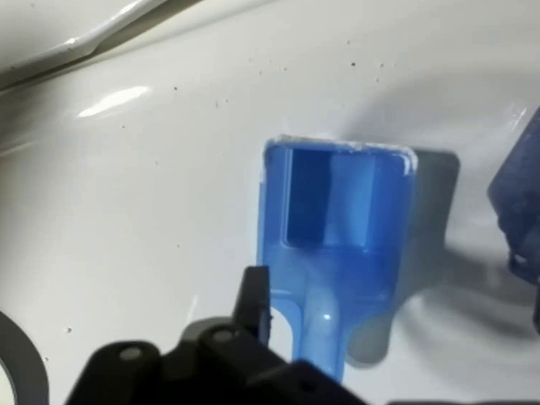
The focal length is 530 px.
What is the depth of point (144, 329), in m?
0.30
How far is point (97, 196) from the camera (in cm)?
26.8
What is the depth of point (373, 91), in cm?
24.6
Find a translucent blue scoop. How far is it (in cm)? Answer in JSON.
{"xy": [337, 184], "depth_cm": 25.9}
